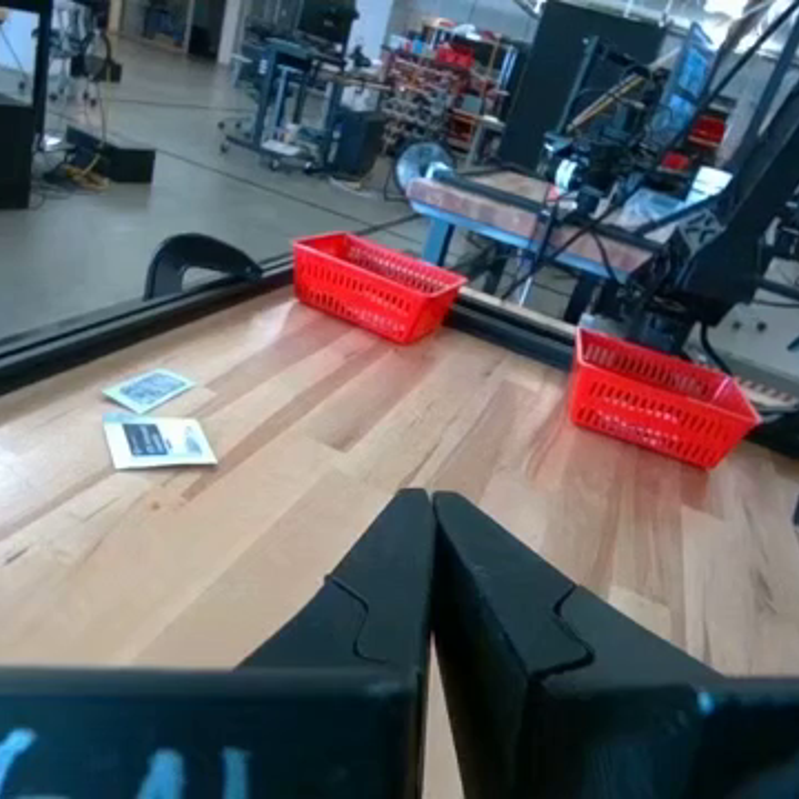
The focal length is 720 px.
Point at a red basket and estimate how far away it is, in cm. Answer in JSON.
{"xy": [671, 407], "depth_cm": 58.2}
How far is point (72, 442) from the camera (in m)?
0.40
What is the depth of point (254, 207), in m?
4.29
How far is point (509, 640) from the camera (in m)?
0.07
